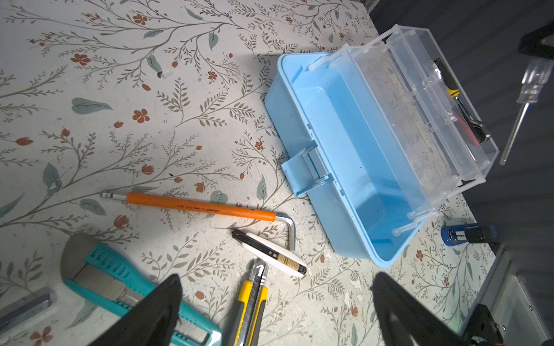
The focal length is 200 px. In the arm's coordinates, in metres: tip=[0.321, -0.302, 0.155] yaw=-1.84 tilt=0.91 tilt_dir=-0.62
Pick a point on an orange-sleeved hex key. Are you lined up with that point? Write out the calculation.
Orange-sleeved hex key: pixel (133, 197)
Spot straight below the gripper: (223, 269)
Gap right in the image: about -0.094 m
Gap up in the image: about 0.062 m
Image right, in the arm's axes = (cos(yaw), sin(yaw)) = (cos(-1.84), sin(-1.84)) = (-0.266, -0.964)
Image up, in the arm's axes = (-sin(yaw), cos(yaw)) = (0.964, -0.266)
Move = gap right * image right + gap up * image up = -0.094 * (-0.266, -0.964) + 0.062 * (0.964, -0.266) = (0.085, 0.074) m
New position = tip + move = (0.321, -0.302) + (0.085, 0.074) = (0.406, -0.228) m
Distance to move = sqrt(0.085^2 + 0.074^2) = 0.113 m
Lined up (within 0.02 m)? 0.113 >= 0.02, so no
